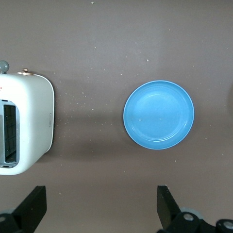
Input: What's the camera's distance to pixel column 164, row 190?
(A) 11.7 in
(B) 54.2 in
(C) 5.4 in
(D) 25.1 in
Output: (C) 5.4 in
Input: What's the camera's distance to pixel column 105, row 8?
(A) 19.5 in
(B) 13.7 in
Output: (A) 19.5 in
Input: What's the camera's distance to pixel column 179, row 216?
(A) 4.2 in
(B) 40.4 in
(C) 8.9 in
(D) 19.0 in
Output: (A) 4.2 in
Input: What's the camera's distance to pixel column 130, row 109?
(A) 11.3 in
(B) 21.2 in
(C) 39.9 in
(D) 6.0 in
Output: (B) 21.2 in
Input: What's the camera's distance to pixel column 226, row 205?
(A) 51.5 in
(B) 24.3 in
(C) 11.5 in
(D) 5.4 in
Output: (B) 24.3 in
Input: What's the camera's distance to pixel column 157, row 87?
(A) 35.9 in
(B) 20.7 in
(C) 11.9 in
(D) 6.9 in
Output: (B) 20.7 in
